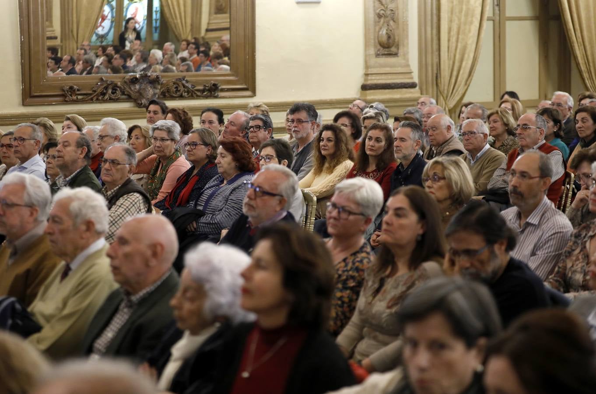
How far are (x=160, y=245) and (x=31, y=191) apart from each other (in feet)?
3.69

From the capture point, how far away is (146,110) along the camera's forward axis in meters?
8.81

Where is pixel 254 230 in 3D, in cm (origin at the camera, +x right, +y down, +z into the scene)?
(-22, 17, 390)

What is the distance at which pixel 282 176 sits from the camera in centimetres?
383

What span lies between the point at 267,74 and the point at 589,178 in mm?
5615

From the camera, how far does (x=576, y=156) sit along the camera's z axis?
457 centimetres

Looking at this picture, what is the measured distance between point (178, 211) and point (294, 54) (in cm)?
504

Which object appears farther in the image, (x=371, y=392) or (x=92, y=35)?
(x=92, y=35)

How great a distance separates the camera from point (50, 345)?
2799 mm

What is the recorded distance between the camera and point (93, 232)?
3.13m

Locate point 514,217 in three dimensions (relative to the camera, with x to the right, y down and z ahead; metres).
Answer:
(1.08, 0.10, 3.91)

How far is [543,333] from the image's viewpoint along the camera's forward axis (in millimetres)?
1450

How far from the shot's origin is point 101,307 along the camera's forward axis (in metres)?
2.80

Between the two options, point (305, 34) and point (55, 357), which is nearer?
point (55, 357)

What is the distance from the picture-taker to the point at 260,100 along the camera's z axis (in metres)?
9.41

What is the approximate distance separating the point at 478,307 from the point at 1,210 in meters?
2.43

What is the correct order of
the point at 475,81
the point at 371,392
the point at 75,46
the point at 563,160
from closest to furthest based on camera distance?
the point at 371,392 < the point at 563,160 < the point at 75,46 < the point at 475,81

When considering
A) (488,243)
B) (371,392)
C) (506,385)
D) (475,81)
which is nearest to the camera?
(506,385)

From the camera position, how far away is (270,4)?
9.33m

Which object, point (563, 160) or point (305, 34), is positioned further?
point (305, 34)

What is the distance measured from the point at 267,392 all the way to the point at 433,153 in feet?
15.7

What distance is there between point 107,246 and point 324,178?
2759 millimetres

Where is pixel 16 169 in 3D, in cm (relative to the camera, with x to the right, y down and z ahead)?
(-218, -21, 607)
